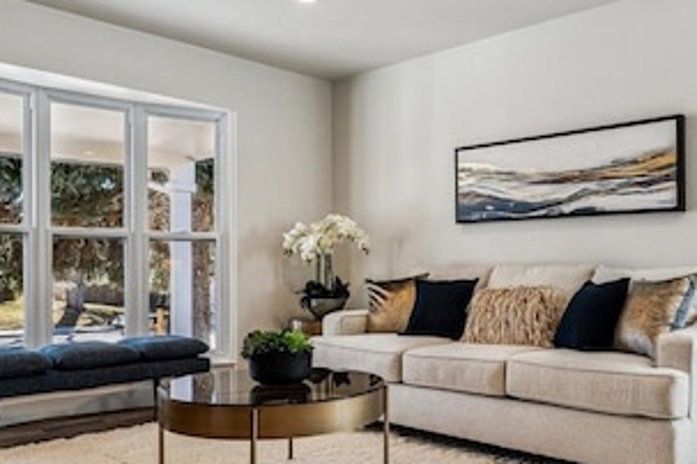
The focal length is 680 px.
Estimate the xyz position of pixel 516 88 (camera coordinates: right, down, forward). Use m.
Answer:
(1.10, -0.92, 4.40)

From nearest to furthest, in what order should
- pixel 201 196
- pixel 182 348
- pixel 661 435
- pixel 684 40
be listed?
pixel 661 435 → pixel 684 40 → pixel 182 348 → pixel 201 196

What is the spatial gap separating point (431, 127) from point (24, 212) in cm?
271

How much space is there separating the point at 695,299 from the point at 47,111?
160 inches

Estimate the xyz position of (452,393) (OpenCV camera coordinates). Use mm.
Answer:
(528, 819, 3336)

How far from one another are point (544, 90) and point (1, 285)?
3558mm

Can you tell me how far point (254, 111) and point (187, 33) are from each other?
0.78 m

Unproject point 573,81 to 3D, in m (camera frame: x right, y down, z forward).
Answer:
(1.38, -0.90, 4.08)

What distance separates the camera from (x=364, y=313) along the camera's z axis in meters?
4.48

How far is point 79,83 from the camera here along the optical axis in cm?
464

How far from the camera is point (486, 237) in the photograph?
4.52 meters

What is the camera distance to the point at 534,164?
4208 mm

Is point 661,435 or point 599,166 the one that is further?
point 599,166

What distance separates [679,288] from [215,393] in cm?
214

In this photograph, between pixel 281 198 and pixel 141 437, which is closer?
pixel 141 437

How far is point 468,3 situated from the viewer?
4014mm

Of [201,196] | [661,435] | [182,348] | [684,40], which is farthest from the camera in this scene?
[201,196]

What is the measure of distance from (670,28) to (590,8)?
1.73 ft

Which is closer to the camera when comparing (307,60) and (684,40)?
(684,40)

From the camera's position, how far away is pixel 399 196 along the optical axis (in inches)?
203

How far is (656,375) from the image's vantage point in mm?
2551

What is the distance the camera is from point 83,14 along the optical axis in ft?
14.8

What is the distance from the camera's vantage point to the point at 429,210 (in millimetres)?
4928
